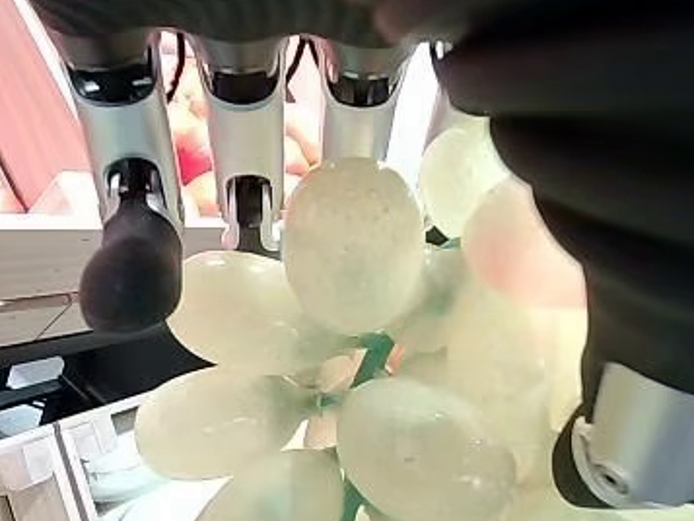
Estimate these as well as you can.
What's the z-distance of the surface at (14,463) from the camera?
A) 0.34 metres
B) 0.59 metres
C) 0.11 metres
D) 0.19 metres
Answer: A
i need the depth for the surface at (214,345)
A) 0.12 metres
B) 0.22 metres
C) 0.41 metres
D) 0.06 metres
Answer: A
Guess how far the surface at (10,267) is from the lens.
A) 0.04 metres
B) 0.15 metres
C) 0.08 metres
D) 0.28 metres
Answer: D
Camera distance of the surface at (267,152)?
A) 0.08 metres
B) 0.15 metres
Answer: B
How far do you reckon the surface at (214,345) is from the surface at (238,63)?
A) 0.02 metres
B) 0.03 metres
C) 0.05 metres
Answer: C
